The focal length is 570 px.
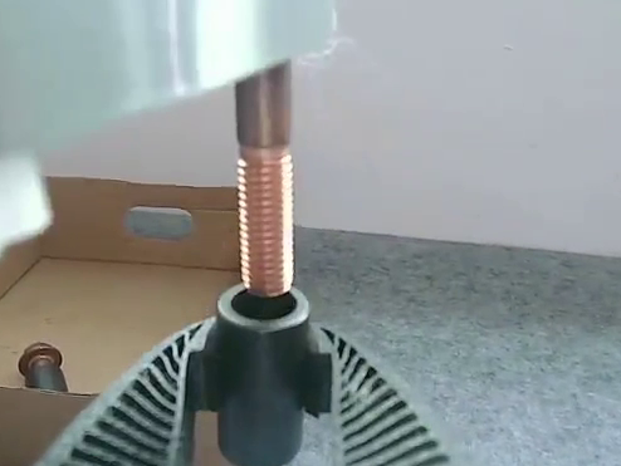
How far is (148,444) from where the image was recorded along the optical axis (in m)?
0.087

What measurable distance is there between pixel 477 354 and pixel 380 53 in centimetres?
21.0

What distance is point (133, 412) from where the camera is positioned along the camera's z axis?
0.306 ft

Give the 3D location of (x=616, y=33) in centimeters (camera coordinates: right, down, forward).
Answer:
(19.5, -12.8, 36.2)

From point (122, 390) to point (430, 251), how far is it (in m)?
0.369

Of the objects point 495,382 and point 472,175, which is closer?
point 495,382

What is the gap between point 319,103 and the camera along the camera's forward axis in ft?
1.359

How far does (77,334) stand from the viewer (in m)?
0.349

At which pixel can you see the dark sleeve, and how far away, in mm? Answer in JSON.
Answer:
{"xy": [262, 371], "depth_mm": 108}

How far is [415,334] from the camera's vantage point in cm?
35.4

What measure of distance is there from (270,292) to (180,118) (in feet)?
1.149

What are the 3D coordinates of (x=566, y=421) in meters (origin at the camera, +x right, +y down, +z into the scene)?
(0.131, 0.097, 0.296)

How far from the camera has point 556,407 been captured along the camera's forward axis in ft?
0.998

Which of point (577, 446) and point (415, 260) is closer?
point (577, 446)

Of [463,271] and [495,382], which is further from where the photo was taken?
[463,271]

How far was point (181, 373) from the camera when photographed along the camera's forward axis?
0.339 ft

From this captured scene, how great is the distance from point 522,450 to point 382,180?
21.9 centimetres

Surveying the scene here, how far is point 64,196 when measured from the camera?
15.55 inches
